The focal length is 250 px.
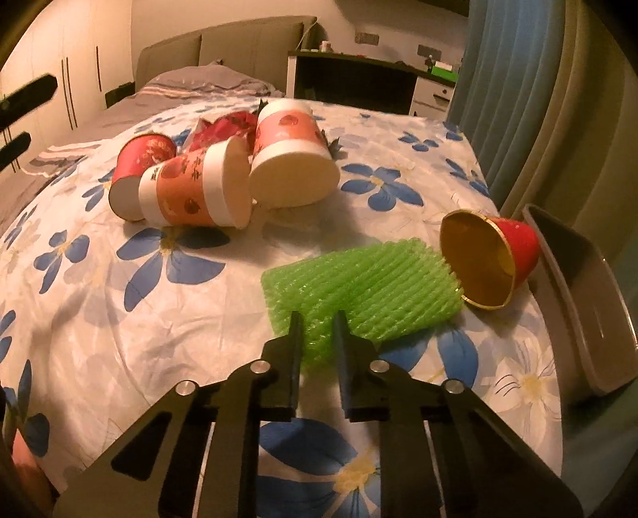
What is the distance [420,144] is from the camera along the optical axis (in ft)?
1.289

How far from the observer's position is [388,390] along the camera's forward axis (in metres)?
0.065

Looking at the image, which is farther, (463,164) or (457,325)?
(463,164)

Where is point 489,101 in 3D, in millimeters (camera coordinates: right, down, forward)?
(564, -526, 532)

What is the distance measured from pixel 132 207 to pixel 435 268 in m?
0.255

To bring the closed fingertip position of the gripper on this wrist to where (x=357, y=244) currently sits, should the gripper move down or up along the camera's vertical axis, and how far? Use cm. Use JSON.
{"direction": "up", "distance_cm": 4.9}

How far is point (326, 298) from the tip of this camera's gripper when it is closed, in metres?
0.017

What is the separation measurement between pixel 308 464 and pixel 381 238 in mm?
173

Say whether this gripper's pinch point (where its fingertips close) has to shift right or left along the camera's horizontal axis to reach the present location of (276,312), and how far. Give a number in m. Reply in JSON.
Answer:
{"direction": "left", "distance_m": 0.023}

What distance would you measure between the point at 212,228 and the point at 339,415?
0.167 metres

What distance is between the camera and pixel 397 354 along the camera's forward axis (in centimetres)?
13.4

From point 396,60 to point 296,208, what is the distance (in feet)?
6.142

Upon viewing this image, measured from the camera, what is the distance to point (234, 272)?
0.538 ft

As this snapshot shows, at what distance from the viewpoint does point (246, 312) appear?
0.475ft

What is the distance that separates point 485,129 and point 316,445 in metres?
0.880

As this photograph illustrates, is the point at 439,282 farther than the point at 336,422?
Yes

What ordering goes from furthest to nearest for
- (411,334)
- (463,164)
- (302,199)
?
(463,164) → (302,199) → (411,334)

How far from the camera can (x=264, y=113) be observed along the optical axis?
0.185 meters

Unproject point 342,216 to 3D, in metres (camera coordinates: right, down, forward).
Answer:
(0.022, -0.040, 0.218)

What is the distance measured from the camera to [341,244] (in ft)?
0.631

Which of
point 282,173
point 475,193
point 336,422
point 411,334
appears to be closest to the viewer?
point 336,422

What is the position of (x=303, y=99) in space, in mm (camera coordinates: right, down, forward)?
(-90, -1052, 1353)

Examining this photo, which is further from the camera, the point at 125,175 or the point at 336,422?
the point at 125,175

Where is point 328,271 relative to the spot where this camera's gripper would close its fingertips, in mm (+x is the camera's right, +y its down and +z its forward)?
(5, -30, 13)

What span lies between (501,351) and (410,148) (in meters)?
0.352

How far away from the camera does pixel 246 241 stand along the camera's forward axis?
0.185 meters

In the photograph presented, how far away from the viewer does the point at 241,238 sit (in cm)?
18.7
